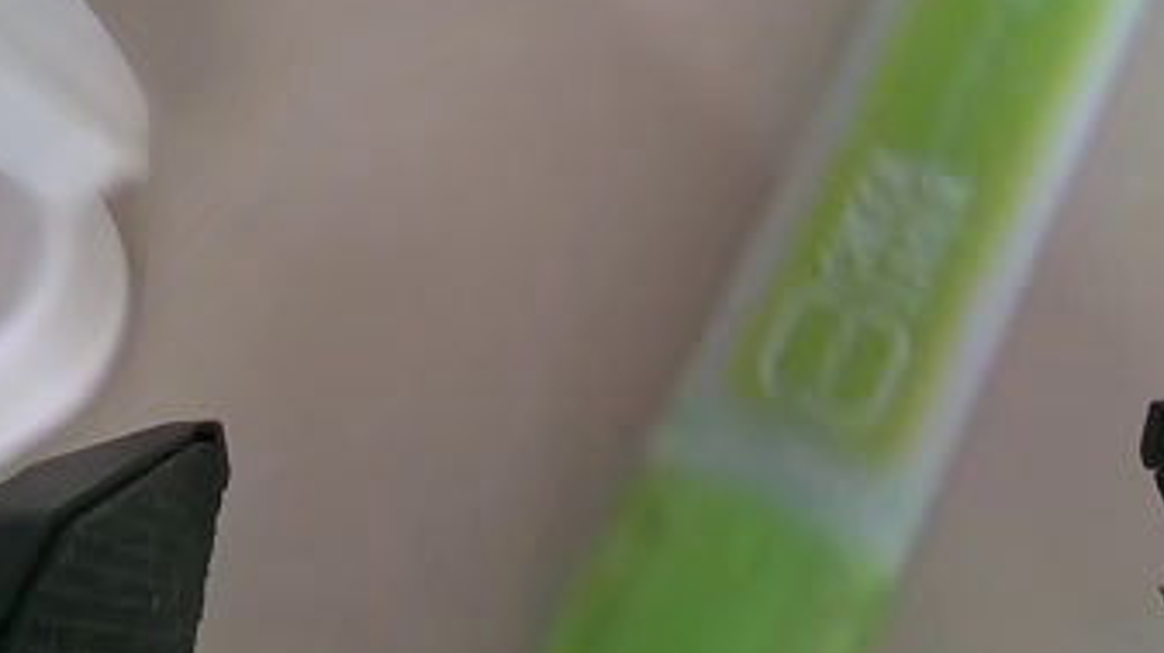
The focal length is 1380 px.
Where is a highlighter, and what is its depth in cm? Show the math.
Position in the image: (830, 412)
Endpoints: (715, 320), (957, 428)
Apparent size = sqrt((957 - 715)**2 + (428 - 320)**2) = 265 px
True size ~ 3.0 cm
Depth = focal length * true size / apparent size = 1380 * 3.0 / 265 = 15.6 cm
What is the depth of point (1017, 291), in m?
0.159
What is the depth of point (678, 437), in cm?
15.4
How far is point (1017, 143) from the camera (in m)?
0.159
